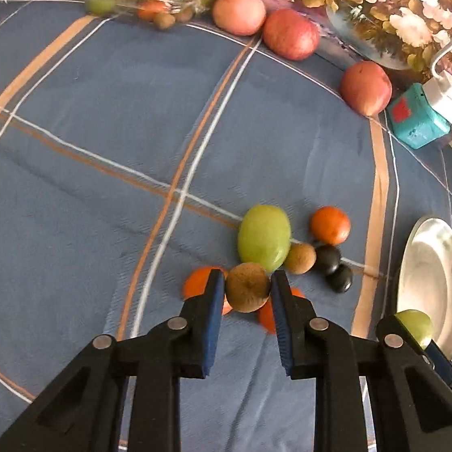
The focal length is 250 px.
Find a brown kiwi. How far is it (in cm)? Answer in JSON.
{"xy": [248, 288], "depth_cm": 11.9}
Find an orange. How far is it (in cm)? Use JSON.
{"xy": [330, 225], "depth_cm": 20.3}
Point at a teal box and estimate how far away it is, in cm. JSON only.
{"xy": [416, 120], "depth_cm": 29.6}
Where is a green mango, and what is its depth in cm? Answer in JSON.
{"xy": [264, 237], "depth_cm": 17.1}
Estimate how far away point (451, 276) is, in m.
0.287
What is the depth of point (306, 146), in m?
0.249
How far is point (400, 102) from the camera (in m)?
0.322
